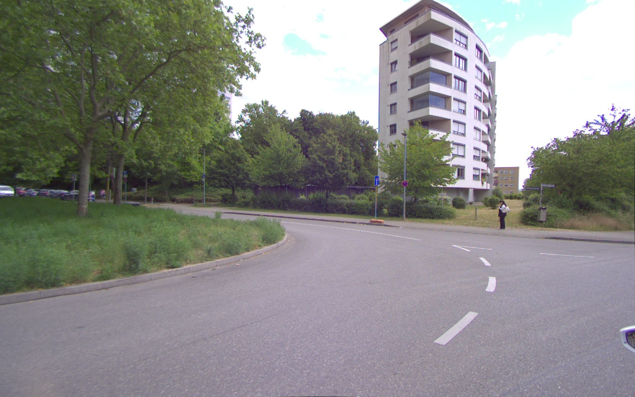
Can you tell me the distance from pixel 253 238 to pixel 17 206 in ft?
36.1

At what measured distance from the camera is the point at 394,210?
25243 mm

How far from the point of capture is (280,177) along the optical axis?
3257 cm

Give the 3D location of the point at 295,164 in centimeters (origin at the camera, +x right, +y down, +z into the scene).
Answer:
(-236, -335, 3098)

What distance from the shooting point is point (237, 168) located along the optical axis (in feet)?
123

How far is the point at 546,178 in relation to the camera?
2377cm

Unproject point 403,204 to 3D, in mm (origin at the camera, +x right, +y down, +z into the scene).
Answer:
(6402, 241, 24996)

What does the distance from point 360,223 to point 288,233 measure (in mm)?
7885

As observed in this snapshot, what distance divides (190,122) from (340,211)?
1443 cm

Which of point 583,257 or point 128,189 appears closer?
point 583,257

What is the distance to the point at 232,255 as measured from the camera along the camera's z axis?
7.96 meters

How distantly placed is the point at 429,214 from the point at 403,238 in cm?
1155

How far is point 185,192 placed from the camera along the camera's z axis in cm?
4303

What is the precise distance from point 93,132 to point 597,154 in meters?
30.5

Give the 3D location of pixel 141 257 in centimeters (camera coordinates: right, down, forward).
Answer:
(-335, 101, 611)

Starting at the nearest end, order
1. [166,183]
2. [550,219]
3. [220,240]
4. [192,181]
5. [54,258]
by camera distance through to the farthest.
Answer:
[54,258] → [220,240] → [550,219] → [166,183] → [192,181]

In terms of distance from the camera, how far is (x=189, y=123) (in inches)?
754

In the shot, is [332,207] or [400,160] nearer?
[400,160]

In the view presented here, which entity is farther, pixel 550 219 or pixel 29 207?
pixel 550 219

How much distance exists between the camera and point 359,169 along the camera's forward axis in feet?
249

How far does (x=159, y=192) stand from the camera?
43074 millimetres

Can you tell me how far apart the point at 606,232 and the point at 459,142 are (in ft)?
88.2

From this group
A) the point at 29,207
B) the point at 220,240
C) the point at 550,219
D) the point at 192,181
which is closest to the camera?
the point at 220,240
